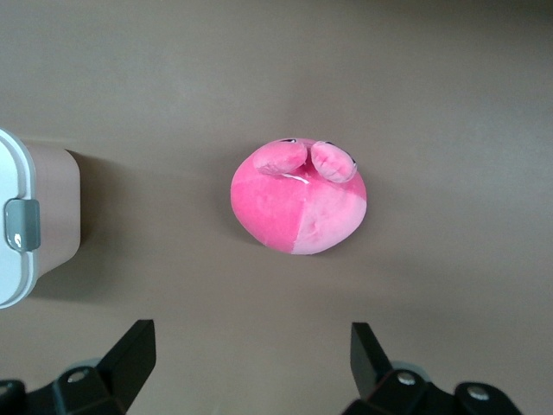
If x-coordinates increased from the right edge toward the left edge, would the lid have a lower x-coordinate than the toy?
No.
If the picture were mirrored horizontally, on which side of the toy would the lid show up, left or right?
Right.
